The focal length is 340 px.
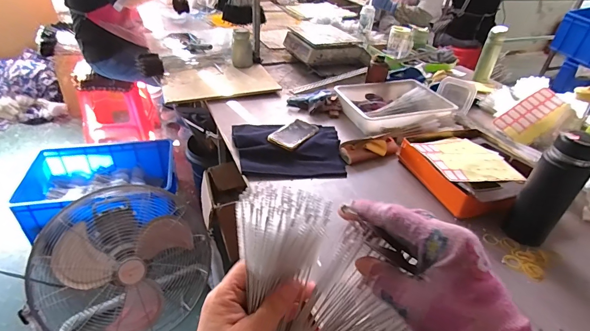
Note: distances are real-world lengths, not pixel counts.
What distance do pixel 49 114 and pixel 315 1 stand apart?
1807mm

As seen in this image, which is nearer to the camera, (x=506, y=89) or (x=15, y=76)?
(x=506, y=89)

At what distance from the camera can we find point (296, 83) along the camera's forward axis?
1265 mm

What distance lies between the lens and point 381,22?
2.002m

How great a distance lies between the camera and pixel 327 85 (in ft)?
4.024

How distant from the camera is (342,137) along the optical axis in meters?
1.004

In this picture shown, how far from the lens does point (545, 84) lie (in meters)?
1.192

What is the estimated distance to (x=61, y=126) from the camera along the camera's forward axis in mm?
2034

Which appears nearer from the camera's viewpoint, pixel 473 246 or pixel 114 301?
pixel 473 246

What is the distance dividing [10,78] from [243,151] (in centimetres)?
187.7

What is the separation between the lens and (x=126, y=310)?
1.005 m

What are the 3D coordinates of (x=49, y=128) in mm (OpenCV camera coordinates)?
(-1444, -217, 1984)

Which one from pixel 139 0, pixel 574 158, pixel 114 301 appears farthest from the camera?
pixel 139 0

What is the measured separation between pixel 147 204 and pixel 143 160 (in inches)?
23.26

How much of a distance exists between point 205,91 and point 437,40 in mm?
1792

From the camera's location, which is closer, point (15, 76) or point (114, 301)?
point (114, 301)

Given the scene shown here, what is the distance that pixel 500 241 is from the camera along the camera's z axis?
2.233 ft

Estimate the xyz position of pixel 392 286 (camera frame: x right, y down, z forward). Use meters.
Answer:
(0.067, 0.084, 0.234)

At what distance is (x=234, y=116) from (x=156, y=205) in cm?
40.2

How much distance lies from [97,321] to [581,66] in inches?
106.57

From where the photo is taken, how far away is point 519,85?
122.9cm

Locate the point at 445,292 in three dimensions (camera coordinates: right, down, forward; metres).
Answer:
(0.093, 0.078, 0.209)

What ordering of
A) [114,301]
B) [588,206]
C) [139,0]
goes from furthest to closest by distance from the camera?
1. [139,0]
2. [114,301]
3. [588,206]
